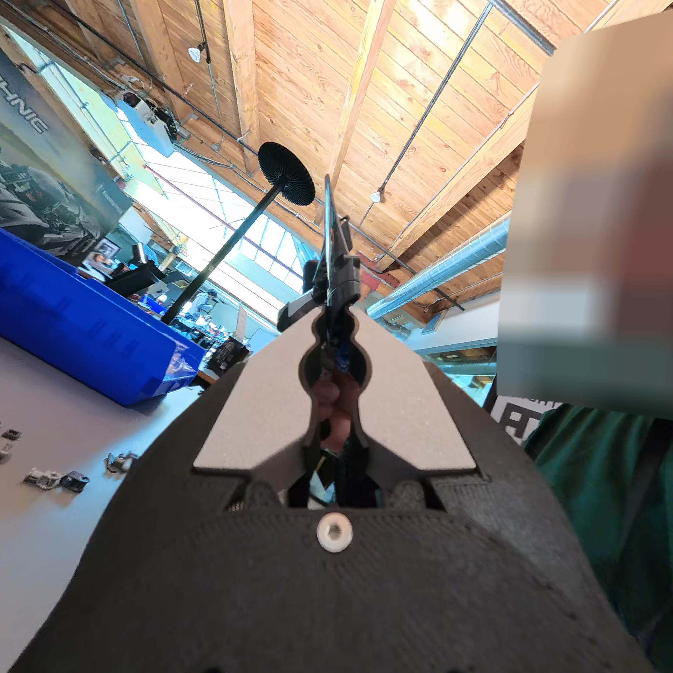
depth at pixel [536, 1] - 5 feet.
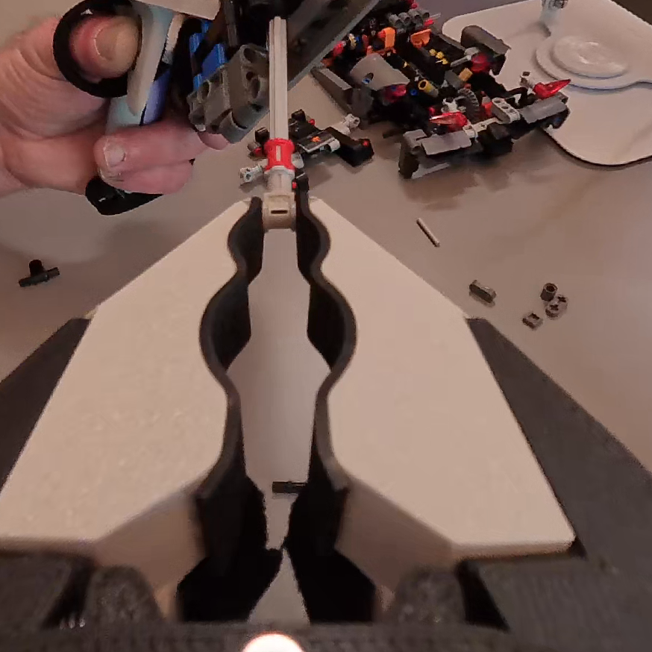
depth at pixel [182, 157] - 1 foot.
